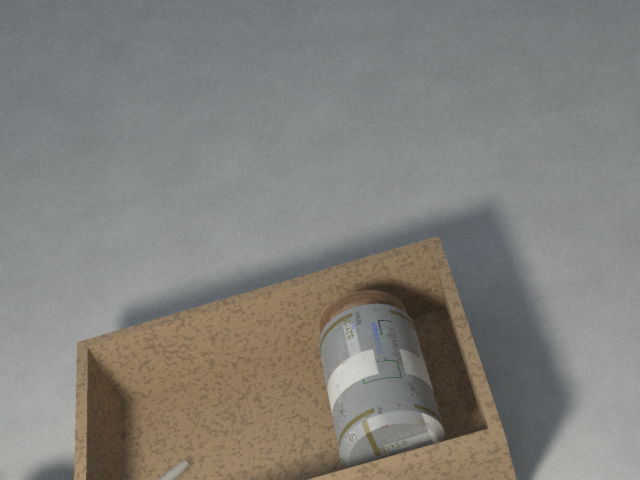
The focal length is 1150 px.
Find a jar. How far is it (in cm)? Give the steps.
Pixel: (376, 379)
Edges: (327, 386), (423, 360)
Size in the image = sqrt((423 - 327)^2 + (386 - 360)^2) = 99 px
True size: about 7.2 cm
Depth = focal length * true size / size in the image = 1150 * 7.2 / 99 = 83.6 cm
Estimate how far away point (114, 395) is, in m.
0.95
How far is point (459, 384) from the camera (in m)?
0.88
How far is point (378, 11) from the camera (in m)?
1.29
